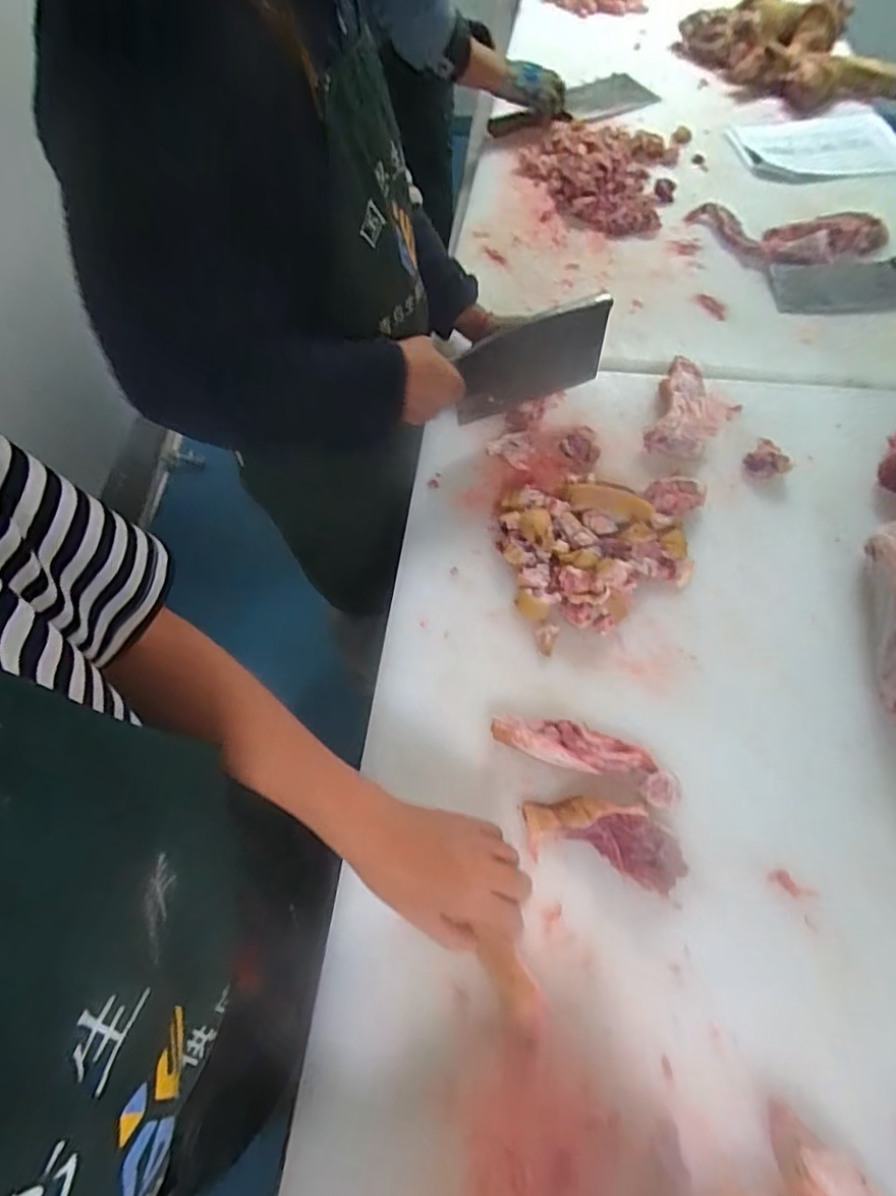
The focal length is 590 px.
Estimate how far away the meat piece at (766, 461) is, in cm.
74.2
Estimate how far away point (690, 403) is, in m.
0.77
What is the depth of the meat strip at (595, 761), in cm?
57.5
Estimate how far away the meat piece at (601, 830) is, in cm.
54.0
